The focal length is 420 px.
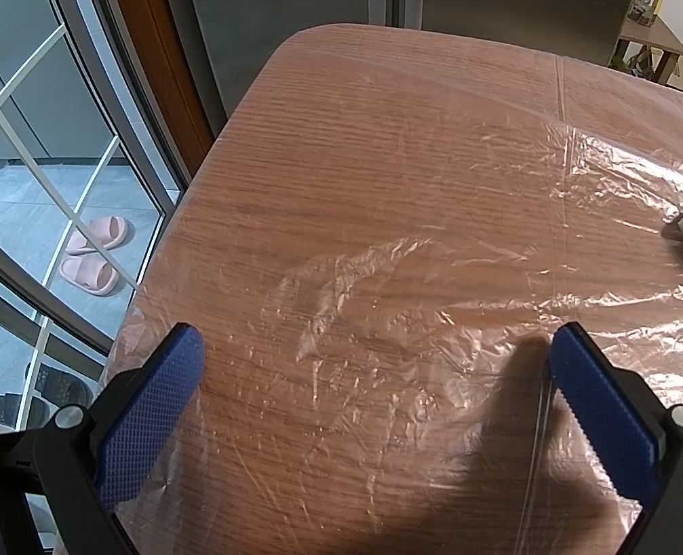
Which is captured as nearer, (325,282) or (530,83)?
(325,282)

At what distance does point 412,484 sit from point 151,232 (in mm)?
1254

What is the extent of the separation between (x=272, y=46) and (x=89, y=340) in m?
0.69

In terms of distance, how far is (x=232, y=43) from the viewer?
2.442 ft

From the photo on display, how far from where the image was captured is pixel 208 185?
0.14 meters

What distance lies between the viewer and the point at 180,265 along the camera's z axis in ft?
0.42

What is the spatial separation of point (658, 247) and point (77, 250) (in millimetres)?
1351

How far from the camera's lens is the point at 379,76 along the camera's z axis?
0.536 feet

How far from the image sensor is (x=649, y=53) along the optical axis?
106.8 centimetres

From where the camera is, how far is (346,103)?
0.16 metres

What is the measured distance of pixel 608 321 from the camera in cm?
10.7

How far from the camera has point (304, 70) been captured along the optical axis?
0.552ft

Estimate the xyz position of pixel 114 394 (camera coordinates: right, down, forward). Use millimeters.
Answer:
(-48, 26, 78)

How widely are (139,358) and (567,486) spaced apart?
124 millimetres

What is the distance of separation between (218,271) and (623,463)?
119mm

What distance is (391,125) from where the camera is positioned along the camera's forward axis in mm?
149

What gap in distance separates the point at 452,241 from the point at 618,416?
0.07 m

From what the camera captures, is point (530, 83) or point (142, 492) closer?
point (142, 492)

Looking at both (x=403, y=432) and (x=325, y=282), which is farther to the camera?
(x=325, y=282)

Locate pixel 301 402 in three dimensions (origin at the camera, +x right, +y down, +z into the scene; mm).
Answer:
(-11, 33, 106)

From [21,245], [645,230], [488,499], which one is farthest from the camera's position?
[21,245]

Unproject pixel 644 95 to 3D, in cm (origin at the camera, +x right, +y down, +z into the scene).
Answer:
(15.1, -8.6, 15.3)

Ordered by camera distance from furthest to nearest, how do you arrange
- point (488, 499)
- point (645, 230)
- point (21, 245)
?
point (21, 245), point (645, 230), point (488, 499)
